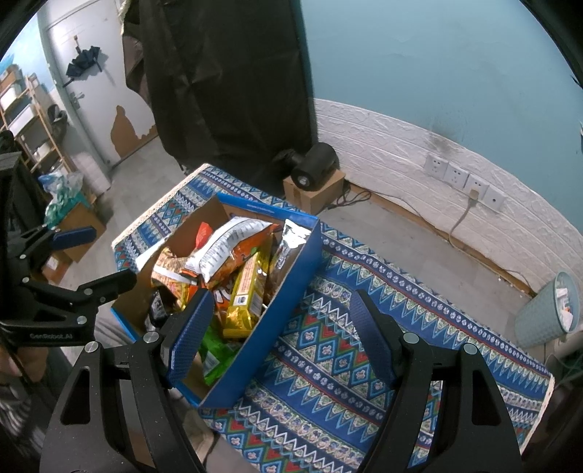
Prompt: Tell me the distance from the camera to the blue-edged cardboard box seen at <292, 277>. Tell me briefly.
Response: 29.5 centimeters.

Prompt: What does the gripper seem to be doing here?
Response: It seems to be reaching toward a box of packaged items, perhaps to pick one out.

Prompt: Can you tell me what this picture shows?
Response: A black gripper with blue-padded fingers is held over a patterned blue cloth, beside an open box full of colourful packets, in a room with shelves and a row of wall sockets.

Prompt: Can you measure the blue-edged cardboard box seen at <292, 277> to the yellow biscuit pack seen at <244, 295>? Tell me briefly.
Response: Roughly 6.7 centimeters.

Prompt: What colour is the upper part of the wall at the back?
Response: Light blue

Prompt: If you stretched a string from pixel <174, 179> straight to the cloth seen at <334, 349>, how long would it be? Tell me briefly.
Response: Estimated: 149.3 centimeters.

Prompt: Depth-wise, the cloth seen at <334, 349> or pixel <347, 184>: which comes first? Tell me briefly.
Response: That would be the cloth seen at <334, 349>.

